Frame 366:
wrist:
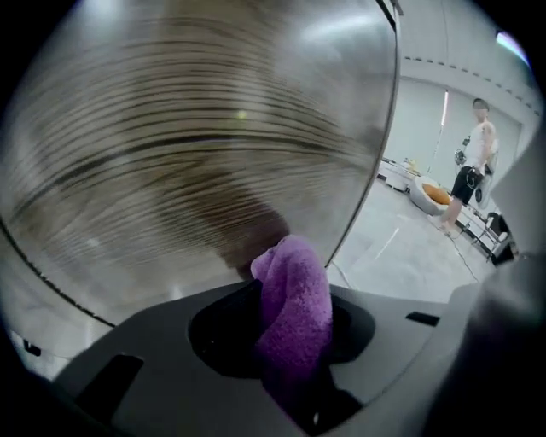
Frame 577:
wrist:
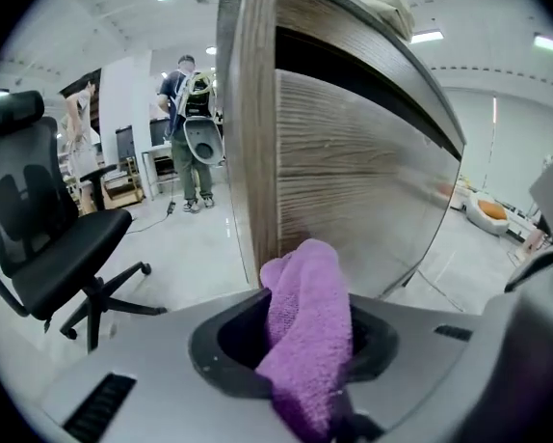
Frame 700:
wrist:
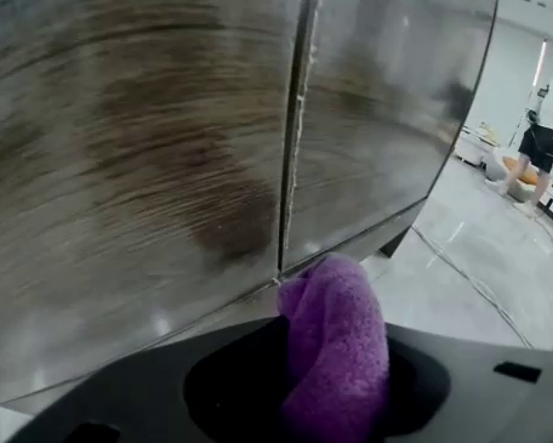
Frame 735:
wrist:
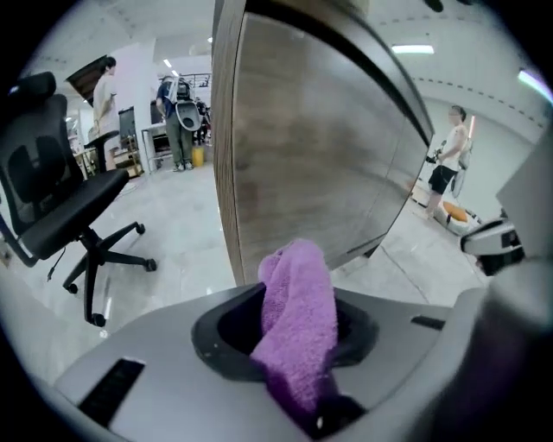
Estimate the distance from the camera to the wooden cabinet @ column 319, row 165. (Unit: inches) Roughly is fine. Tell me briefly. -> The depth is 7 inches.
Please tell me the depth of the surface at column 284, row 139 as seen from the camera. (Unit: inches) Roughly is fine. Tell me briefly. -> Roughly 5 inches from the viewpoint.
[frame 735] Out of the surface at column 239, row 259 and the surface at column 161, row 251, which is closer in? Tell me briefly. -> The surface at column 239, row 259, I think.
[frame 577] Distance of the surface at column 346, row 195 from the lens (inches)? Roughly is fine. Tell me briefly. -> It's about 5 inches away.
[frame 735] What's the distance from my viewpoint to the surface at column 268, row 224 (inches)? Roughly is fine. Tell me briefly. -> It's roughly 8 inches from the lens.
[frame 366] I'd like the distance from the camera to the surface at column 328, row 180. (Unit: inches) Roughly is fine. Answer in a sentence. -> The camera is 4 inches from the surface at column 328, row 180.
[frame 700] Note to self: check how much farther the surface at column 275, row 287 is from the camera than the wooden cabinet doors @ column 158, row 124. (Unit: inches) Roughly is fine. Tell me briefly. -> It's 5 inches farther away.
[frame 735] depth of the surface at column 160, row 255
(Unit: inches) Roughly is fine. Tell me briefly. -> It's roughly 23 inches from the lens.
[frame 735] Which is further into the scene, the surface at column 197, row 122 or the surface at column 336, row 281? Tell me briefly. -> Looks like the surface at column 197, row 122.
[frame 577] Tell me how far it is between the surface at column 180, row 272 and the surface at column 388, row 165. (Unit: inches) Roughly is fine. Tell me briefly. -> It's about 41 inches.
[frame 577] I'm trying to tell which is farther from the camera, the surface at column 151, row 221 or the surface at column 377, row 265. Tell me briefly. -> Looks like the surface at column 151, row 221.
